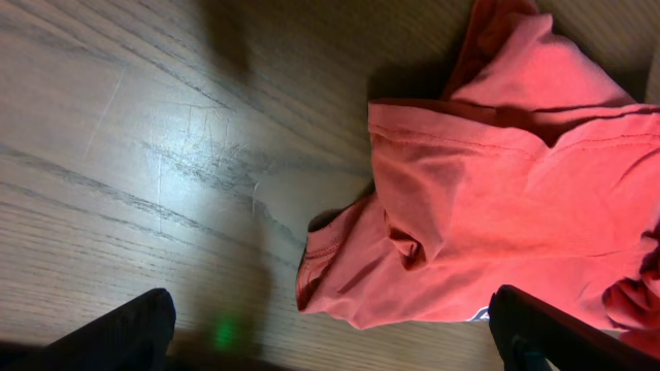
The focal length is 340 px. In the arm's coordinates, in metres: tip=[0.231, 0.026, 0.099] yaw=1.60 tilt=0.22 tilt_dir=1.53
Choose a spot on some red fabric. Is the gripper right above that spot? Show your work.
Red fabric: pixel (512, 202)
Where the gripper would land: (287, 158)
Error right in the picture ≈ 0.141 m
Error up in the picture ≈ -0.032 m
Picture right, in the arm's axes = (cos(yaw), sin(yaw)) = (cos(1.60), sin(1.60)) = (-0.029, 1.000)
Picture up, in the arm's axes = (-sin(yaw), cos(yaw)) = (-1.000, -0.029)
Move = error right × picture right + error up × picture up = 0.141 × (-0.029, 1.000) + (-0.032) × (-1.000, -0.029) = (0.028, 0.142) m
Target = tip + move = (0.231, 0.026) + (0.028, 0.142) = (0.259, 0.168) m
Length of the move = √(0.028² + 0.142²) = 0.145 m
Lined up (within 0.02 m)? 0.145 ≥ 0.02, so no
